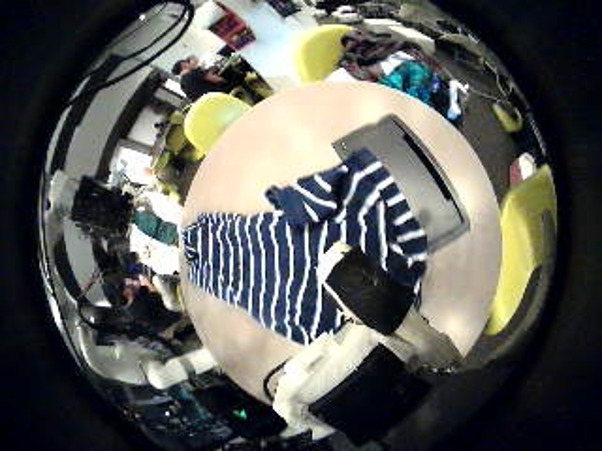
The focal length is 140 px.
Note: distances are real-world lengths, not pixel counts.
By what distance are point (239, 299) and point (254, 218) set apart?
169 millimetres

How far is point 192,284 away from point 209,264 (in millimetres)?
177

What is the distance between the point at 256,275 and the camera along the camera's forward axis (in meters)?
0.248

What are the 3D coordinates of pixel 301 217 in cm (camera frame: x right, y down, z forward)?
(0.7, -0.6, 17.8)

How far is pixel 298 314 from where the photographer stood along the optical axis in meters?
0.185

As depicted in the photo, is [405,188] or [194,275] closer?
[405,188]

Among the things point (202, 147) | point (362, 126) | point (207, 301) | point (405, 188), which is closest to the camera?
point (405, 188)

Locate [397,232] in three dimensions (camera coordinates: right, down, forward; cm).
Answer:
(12.6, 1.3, 15.3)

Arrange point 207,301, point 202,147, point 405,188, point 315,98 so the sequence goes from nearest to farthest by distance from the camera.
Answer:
1. point 405,188
2. point 315,98
3. point 207,301
4. point 202,147

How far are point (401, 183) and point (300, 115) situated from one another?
0.259 meters

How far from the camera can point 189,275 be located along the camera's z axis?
394mm

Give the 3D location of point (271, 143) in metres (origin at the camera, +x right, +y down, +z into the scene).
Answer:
(-0.057, -0.181, 0.300)

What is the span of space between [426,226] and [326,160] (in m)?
0.186

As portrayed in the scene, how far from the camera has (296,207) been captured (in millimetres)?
183

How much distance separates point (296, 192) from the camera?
194 mm

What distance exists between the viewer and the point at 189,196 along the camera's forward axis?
0.484m

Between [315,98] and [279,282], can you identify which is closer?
[279,282]

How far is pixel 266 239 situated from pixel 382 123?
0.291 metres

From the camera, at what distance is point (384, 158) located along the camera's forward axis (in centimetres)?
18.5

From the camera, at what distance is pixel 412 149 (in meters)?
0.167

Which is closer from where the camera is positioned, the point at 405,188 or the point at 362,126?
the point at 405,188

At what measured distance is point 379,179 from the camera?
176 mm

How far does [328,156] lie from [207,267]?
388 millimetres
